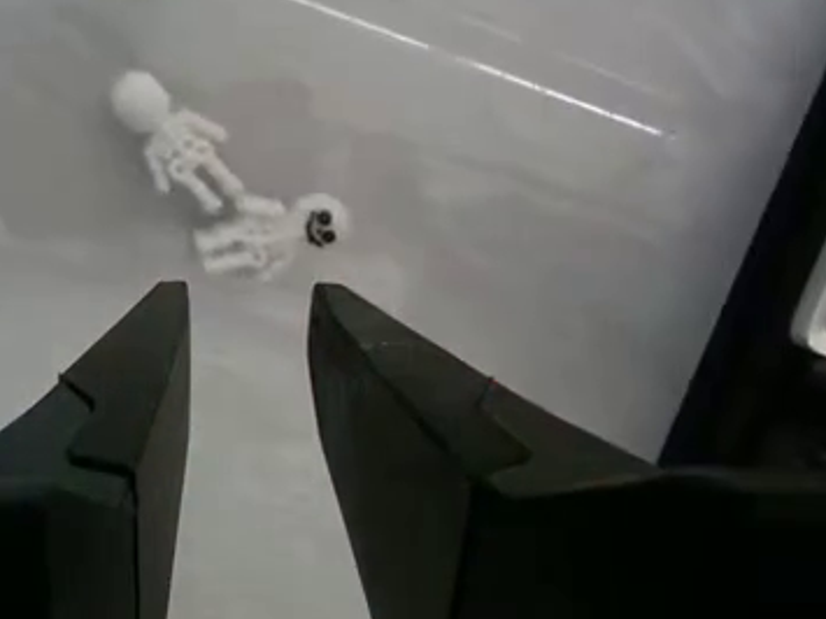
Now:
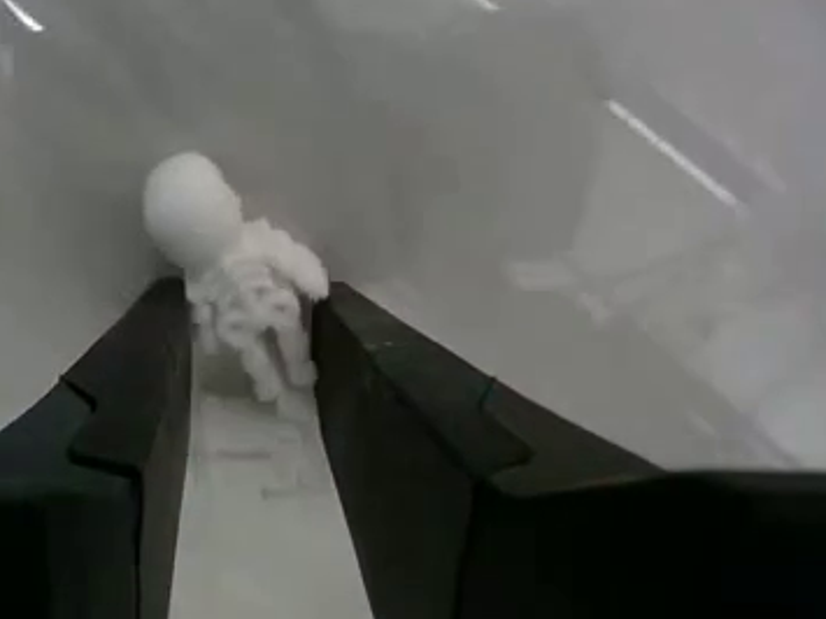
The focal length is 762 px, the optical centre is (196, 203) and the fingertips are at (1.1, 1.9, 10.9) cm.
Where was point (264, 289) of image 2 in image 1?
[190, 140]
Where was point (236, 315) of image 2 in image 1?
[177, 161]
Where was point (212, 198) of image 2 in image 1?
[156, 95]
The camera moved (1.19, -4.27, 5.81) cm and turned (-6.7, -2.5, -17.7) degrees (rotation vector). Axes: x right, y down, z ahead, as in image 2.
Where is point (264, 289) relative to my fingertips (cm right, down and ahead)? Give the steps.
Same point in image 1: (190, 140)
Lens distortion: small
With the camera's turn undone = (190, 140) rotated by (6.7, 2.5, 17.7) degrees = (257, 57)
Disparity in y = 57 - 289 = -232 px
Pixels from centre = 57 - 203 = -146 px
Depth = (focal length * move down - pixels from centre * move ahead) / disparity = (762 * (-4.27) - (-146) * 5.81) / (-232) = (-3253.74 - (-848.26)) / (-232) = -2405.48 / (-232) = 10.4 cm
Right of the camera = (x - centre x) * depth / focal length = (264 - 196) * 10.4 / 762 = 0.9 cm
Down from the camera = (y - centre y) * depth / focal length = (289 - 203) * 10.4 / 762 = 1.2 cm
From the fingertips = (right, down, depth) - fingertips = (0.9, 1.2, 10.4) - (1.1, 1.9, 10.9) = (-0.2, -0.7, -0.5) cm
Between the fingers? yes
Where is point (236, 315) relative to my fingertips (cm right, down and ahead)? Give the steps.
Same point in image 1: (177, 161)
Lens distortion: small
With the camera's turn undone = (177, 161) rotated by (6.7, 2.5, 17.7) degrees = (237, 73)
Disparity in y = 73 - 315 = -242 px
Pixels from centre = 73 - 203 = -130 px
Depth = (focal length * move down - pixels from centre * move ahead) / disparity = (762 * (-4.27) - (-130) * 5.81) / (-242) = (-3253.74 - (-755.3)) / (-242) = -2498.44 / (-242) = 10.3 cm
Right of the camera = (x - centre x) * depth / focal length = (236 - 196) * 10.3 / 762 = 0.5 cm
Down from the camera = (y - centre y) * depth / focal length = (315 - 203) * 10.3 / 762 = 1.5 cm
From the fingertips = (right, down, depth) - fingertips = (0.5, 1.5, 10.3) - (1.1, 1.9, 10.9) = (-0.6, -0.4, -0.6) cm
Between the fingers? yes
